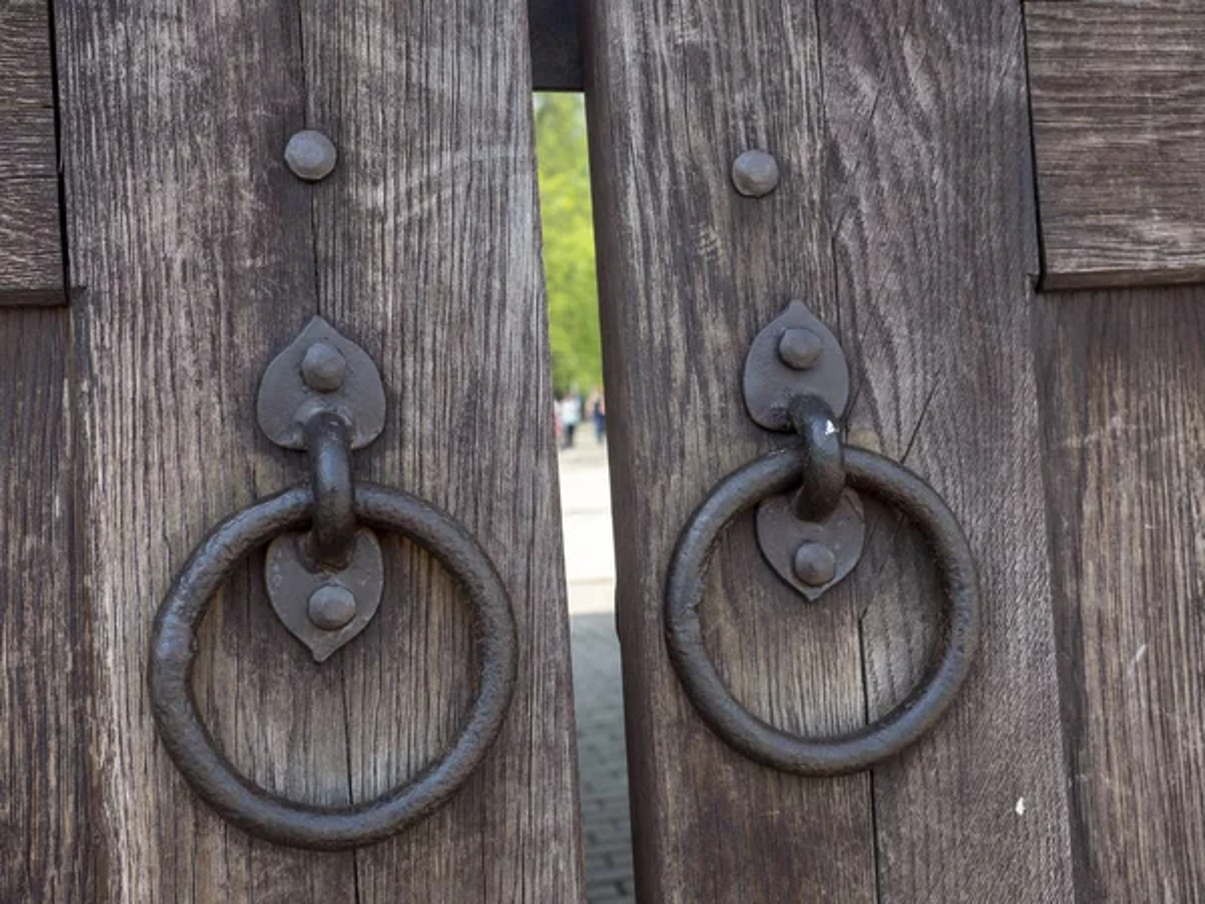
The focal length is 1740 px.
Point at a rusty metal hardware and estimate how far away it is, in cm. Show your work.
Pixel: (326, 595)
Edge pixels: (318, 848), (330, 326)
Size in the image = sqrt((330 - 318)^2 + (848 - 326)^2) = 522 px
True size: about 22.7 cm
Depth = focal length * true size / size in the image = 1740 * 22.7 / 522 = 75.7 cm
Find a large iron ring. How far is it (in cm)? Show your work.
Pixel: (266, 802)
Edge pixels: (173, 758), (499, 581)
Size in the image = sqrt((499 - 173)^2 + (758 - 581)^2) = 371 px
True size: about 15.8 cm
Depth = focal length * true size / size in the image = 1740 * 15.8 / 371 = 74.1 cm
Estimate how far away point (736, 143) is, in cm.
81.5
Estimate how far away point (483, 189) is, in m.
0.792
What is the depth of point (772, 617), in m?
0.810
